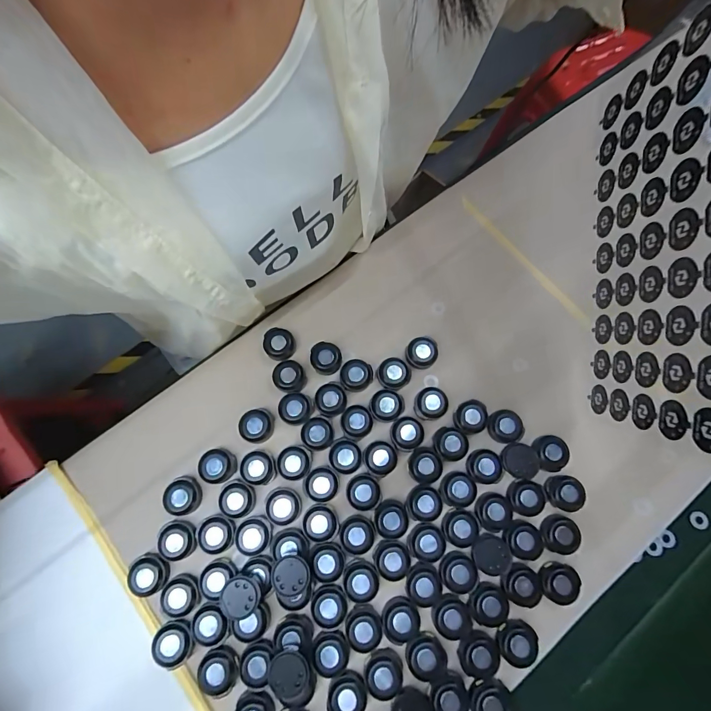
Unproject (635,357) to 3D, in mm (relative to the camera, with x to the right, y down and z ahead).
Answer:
(200, 2, 275)

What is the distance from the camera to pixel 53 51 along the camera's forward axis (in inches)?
5.48

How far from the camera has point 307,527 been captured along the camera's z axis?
1.037 ft

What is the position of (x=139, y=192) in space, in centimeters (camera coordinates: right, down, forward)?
(-10.4, -7.8, 18.4)

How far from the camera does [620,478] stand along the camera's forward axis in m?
0.340

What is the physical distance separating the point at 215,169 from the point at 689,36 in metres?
0.295

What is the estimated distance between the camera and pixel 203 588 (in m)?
0.303

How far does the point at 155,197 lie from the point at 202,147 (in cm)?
3.5

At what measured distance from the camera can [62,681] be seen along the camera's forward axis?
12.02 inches

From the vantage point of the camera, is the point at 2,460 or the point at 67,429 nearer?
the point at 2,460

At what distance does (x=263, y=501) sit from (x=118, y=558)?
12.5cm

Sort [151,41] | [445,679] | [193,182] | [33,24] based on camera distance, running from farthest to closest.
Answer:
[445,679], [193,182], [151,41], [33,24]

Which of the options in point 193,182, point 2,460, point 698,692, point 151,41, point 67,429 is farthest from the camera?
point 67,429

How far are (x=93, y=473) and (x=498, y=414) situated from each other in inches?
14.20

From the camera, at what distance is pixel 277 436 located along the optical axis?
34.7cm

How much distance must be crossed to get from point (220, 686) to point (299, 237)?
33.8cm

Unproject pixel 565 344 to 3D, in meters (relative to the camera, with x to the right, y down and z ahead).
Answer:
(0.195, -0.011, 0.358)

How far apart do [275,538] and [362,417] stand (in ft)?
0.398

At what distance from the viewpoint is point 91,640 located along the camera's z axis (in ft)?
1.068

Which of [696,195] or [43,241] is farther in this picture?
[696,195]

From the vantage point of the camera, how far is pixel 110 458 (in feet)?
1.118

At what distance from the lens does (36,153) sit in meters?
0.154
